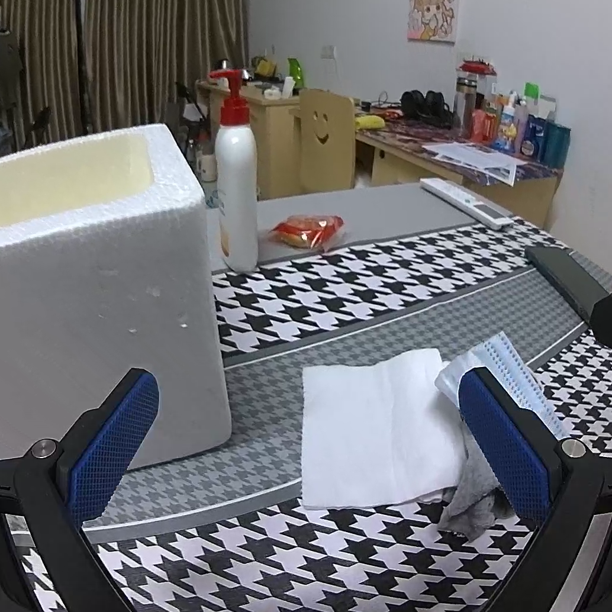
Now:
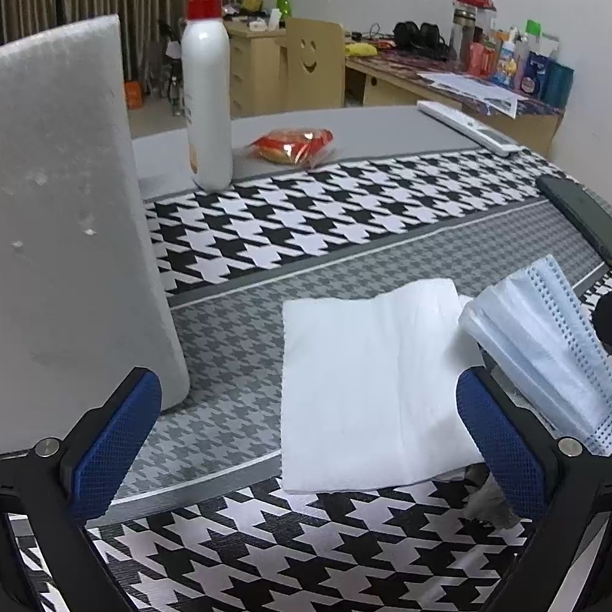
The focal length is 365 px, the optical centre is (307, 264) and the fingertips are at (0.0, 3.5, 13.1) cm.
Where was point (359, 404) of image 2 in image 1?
[361, 445]
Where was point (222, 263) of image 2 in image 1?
[252, 336]
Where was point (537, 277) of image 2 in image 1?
[494, 354]
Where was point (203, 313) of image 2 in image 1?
[238, 376]
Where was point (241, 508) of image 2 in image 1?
[271, 520]
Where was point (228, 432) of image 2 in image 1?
[261, 465]
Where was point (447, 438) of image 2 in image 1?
[428, 469]
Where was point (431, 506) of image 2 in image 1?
[416, 521]
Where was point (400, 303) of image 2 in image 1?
[395, 368]
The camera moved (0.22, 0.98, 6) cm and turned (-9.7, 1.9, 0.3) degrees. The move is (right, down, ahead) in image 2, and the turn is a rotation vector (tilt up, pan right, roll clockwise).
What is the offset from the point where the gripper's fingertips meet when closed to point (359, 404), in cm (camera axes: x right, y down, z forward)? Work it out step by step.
Same point in image 1: (361, 445)
Lens distortion: too large to triangulate
Estimated depth ≈ 16.8 cm
Right of the camera ≈ 2.5 cm
Down from the camera ≈ 6.8 cm
Offset = (right, down, depth) - fingertips = (2.5, 6.8, 16.8) - (0.0, 3.5, 13.1) = (2.5, 3.3, 3.7) cm
Would the fingertips close on that exact spot? no
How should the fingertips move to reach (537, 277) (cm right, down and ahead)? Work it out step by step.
Same point in image 1: (494, 354)
Lens distortion: too large to triangulate
Estimated depth ≈ 12.6 cm
Right of the camera ≈ 9.3 cm
Down from the camera ≈ 0.5 cm
Offset = (right, down, depth) - fingertips = (9.3, 0.5, 12.6) - (0.0, 3.5, 13.1) = (9.3, -3.0, -0.5) cm
Would the fingertips close on that exact spot? no
